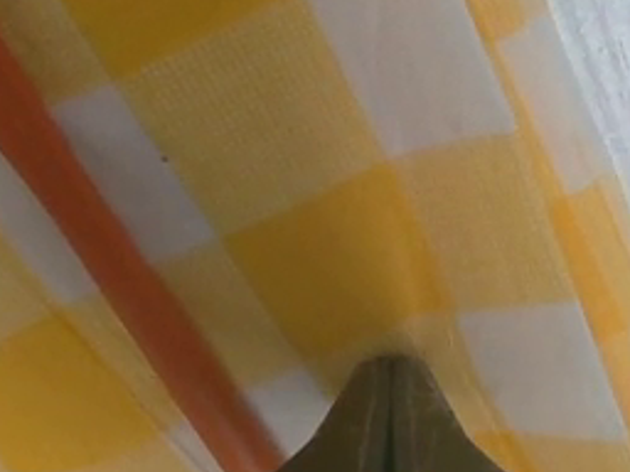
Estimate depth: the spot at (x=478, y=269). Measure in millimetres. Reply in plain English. The distance from the camera to the spot at (x=478, y=269) is 136 mm.
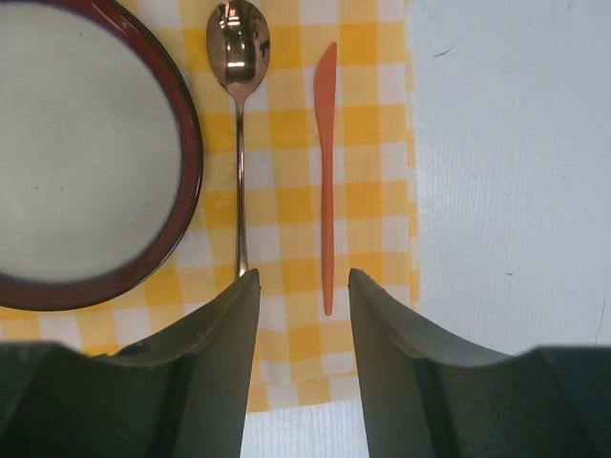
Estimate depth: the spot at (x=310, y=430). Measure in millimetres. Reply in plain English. The distance from the camera to the spot at (x=310, y=430) is 301 mm.
